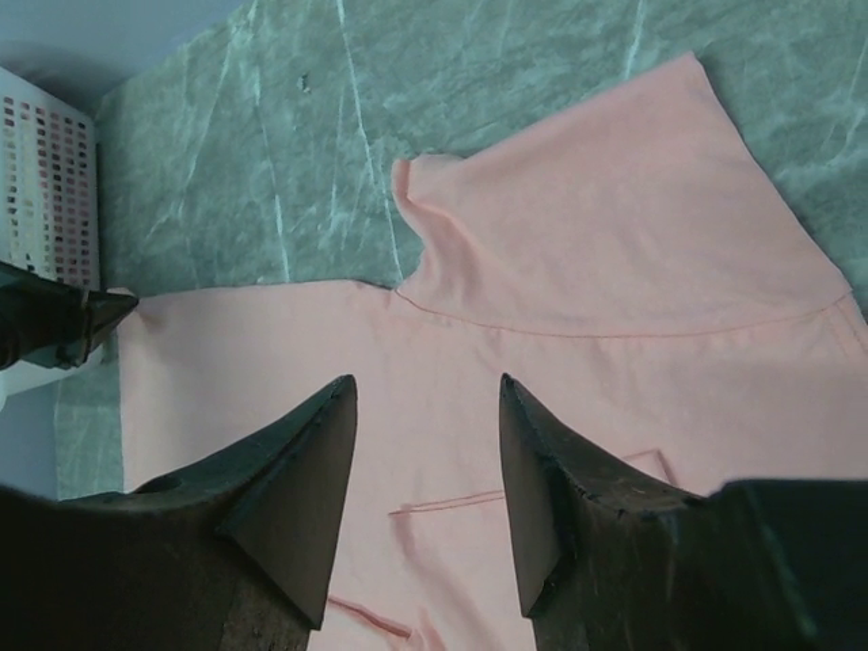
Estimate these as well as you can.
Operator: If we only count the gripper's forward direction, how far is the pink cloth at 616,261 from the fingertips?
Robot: About 115mm.
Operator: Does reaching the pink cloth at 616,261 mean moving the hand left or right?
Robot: Right.
